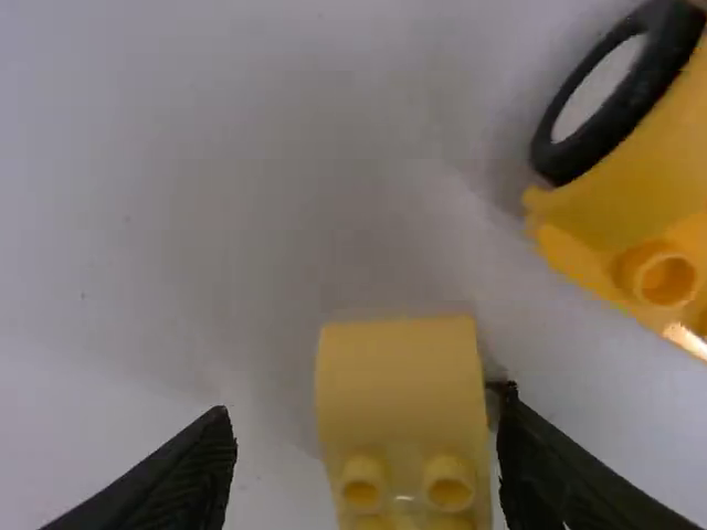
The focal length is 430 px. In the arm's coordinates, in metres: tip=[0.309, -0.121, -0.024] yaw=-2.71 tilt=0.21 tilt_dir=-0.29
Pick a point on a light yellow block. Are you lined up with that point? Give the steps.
Light yellow block: pixel (400, 381)
Spot straight below the gripper: (365, 425)
Error right in the image ≈ 0.008 m
Error up in the image ≈ 0.020 m
Image right, in the arm's axes = (cos(yaw), sin(yaw)) = (cos(-2.71), sin(-2.71)) = (-0.908, -0.418)
Image up, in the arm's axes = (-sin(yaw), cos(yaw)) = (0.418, -0.908)
Move = error right × image right + error up × image up = 0.008 × (-0.908, -0.418) + 0.020 × (0.418, -0.908) = (0.001, -0.022) m
New position = tip + move = (0.309, -0.121) + (0.001, -0.022) = (0.310, -0.143) m
Distance to move = √(0.001² + (-0.022)²) = 0.022 m
Lined up (within 0.02 m)? 0.022 ≥ 0.02, so no
